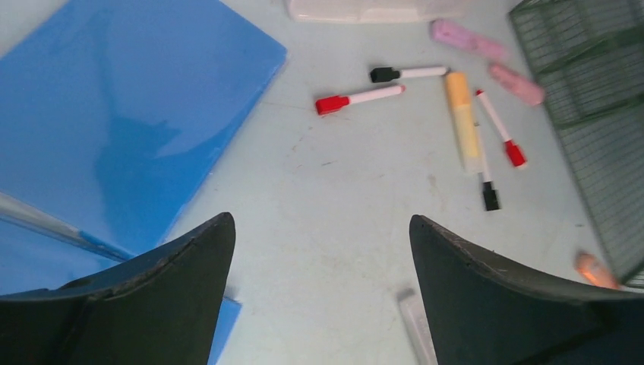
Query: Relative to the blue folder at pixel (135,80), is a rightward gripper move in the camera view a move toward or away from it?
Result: Away from.
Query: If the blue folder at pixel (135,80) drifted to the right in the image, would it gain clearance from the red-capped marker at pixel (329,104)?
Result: No.
